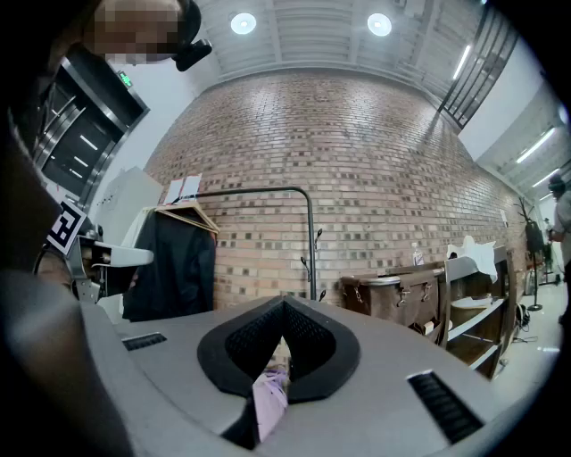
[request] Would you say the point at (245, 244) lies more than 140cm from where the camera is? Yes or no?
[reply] No
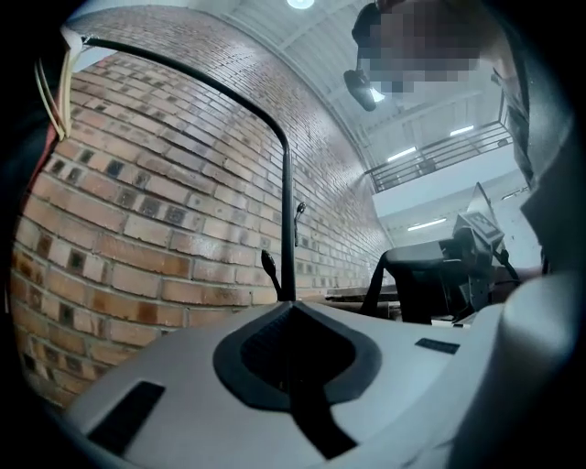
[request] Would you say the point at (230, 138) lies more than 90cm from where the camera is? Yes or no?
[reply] No
